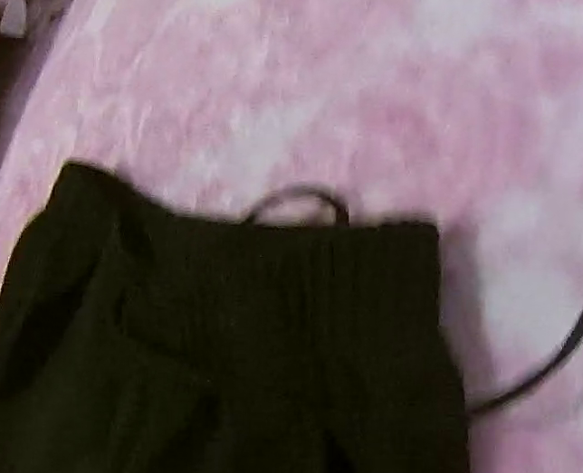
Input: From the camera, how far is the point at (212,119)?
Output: 331mm.
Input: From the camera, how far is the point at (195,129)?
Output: 340mm.
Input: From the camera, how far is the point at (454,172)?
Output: 215mm.
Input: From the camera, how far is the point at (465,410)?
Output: 166mm.
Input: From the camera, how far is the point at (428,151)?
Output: 226mm.
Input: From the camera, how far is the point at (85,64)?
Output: 486mm.
